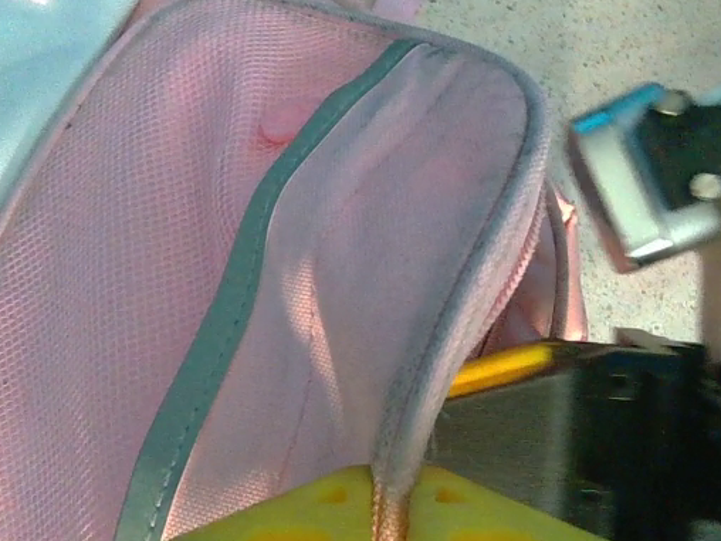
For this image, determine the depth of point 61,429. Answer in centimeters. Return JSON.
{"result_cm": 15.6}
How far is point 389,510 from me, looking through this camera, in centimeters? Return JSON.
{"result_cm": 8.0}
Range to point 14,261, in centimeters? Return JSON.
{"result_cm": 16.3}
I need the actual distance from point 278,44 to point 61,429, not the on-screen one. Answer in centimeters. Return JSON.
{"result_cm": 13.7}
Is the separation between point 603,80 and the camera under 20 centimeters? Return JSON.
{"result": false}
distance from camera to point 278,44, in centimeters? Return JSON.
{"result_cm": 19.0}
